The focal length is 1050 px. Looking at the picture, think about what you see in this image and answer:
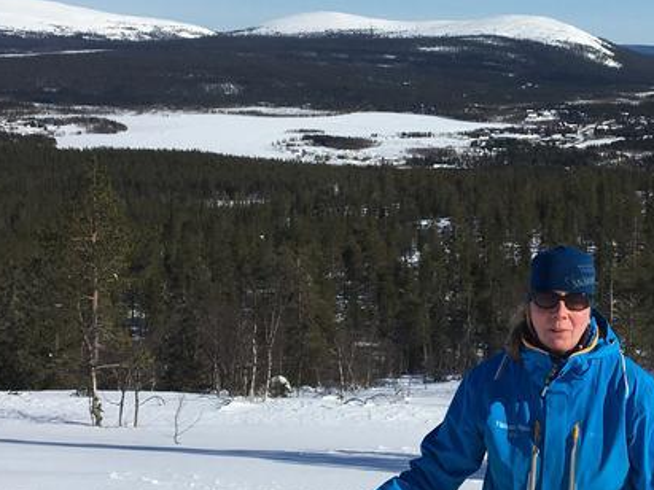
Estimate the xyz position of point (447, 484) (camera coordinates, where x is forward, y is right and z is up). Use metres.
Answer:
(4.20, 0.49, -0.97)

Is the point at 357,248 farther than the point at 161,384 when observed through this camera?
Yes

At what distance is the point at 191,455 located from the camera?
1632 centimetres

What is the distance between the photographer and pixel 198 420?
23.6 meters

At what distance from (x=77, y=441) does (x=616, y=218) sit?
6322 cm

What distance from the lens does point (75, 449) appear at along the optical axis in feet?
57.5

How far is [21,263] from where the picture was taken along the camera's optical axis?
58027 mm

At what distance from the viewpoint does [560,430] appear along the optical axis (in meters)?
3.84

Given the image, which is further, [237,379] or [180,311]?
[180,311]

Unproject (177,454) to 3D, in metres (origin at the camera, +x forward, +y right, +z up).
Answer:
(16.51, -2.25, -3.22)

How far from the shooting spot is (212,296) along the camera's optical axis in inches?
2366

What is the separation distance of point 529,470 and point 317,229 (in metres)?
76.6

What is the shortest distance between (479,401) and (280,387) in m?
32.5

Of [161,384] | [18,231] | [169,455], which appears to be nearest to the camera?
[169,455]

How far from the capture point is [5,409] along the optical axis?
25.5 m

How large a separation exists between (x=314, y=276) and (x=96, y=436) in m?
37.6

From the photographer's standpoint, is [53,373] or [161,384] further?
[161,384]

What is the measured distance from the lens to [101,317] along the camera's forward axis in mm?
25534

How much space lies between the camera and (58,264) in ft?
92.5

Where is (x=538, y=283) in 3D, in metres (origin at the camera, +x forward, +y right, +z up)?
(3.80, 0.78, -0.15)

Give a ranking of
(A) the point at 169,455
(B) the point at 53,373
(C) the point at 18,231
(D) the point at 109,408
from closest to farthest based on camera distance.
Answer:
(A) the point at 169,455
(D) the point at 109,408
(B) the point at 53,373
(C) the point at 18,231

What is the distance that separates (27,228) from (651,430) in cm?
7790

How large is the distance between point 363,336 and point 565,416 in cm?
6260
